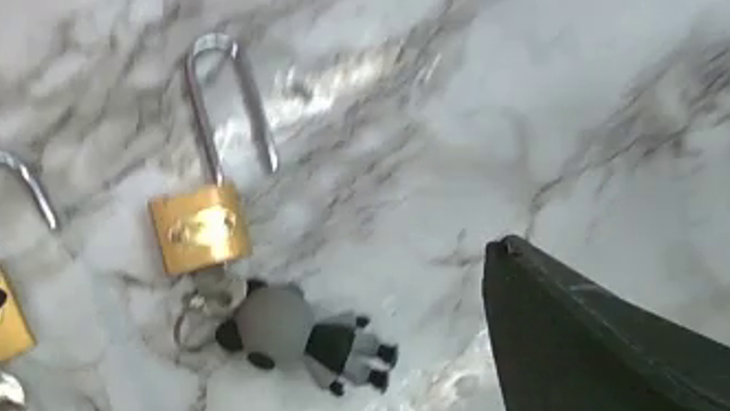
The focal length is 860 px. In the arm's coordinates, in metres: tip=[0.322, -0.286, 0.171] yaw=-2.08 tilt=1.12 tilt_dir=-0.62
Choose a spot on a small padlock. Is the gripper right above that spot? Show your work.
Small padlock: at (203, 229)
Going straight down, the gripper lands at: (156, 304)
Offset right in the picture ~ 0.014 m
Offset up in the picture ~ 0.025 m
Picture right, in the arm's axes = (cos(yaw), sin(yaw)) = (cos(-2.08), sin(-2.08)) = (-0.487, -0.873)
Picture up, in the arm's axes = (-sin(yaw), cos(yaw)) = (0.873, -0.487)
Move = offset right * picture right + offset up * picture up = 0.014 * (-0.487, -0.873) + 0.025 * (0.873, -0.487) = (0.015, -0.024) m
Target = tip + move = (0.322, -0.286) + (0.015, -0.024) = (0.337, -0.310) m
Distance to move = sqrt(0.015**2 + (-0.024)**2) = 0.028 m
Lined up (within 0.02 m)? 0.028 >= 0.02, so no
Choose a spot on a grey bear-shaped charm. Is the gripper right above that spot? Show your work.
Grey bear-shaped charm: at (275, 328)
Going straight down, the gripper lands at: (156, 304)
Offset right in the picture ~ 0.038 m
Offset up in the picture ~ -0.008 m
Picture right, in the arm's axes = (cos(yaw), sin(yaw)) = (cos(-2.08), sin(-2.08)) = (-0.487, -0.873)
Picture up, in the arm's axes = (-sin(yaw), cos(yaw)) = (0.873, -0.487)
Move = offset right * picture right + offset up * picture up = 0.038 * (-0.487, -0.873) + (-0.008) * (0.873, -0.487) = (-0.025, -0.029) m
Target = tip + move = (0.322, -0.286) + (-0.025, -0.029) = (0.297, -0.315) m
Distance to move = sqrt((-0.025)**2 + (-0.029)**2) = 0.038 m
Lined up (within 0.02 m)? 0.038 >= 0.02, so no
